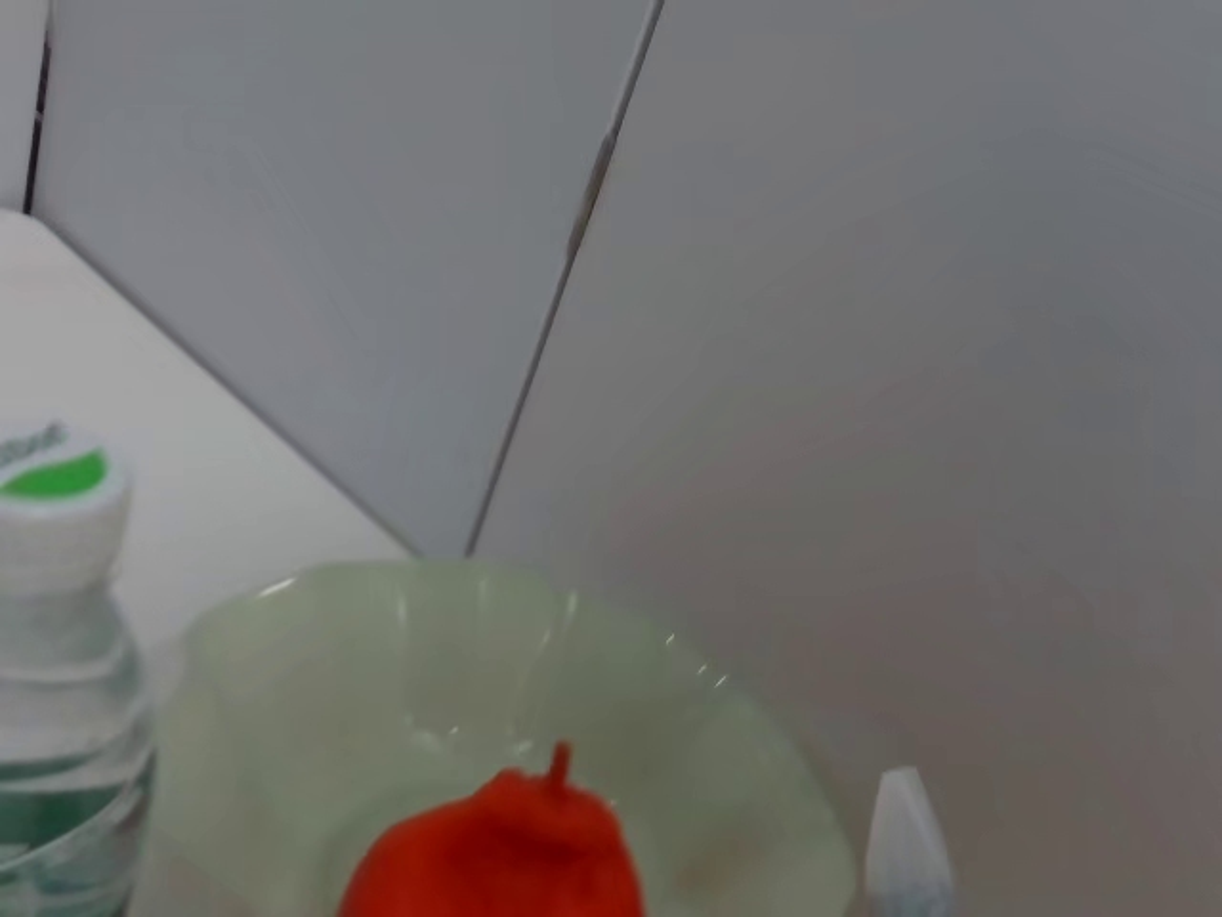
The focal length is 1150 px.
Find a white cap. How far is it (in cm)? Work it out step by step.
Pixel: (65, 491)
Endpoints: (65, 426), (65, 591)
Size in pixels = 591 - 426 = 165 px
Actual size ≈ 2.9 cm
Distance = focal length · actual size / size in pixels = 1150 · 2.9 / 165 = 20.2 cm
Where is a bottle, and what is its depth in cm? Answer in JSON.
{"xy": [73, 698], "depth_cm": 20.7}
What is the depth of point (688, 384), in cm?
40.9
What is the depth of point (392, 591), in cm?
41.8
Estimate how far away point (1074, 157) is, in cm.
31.3
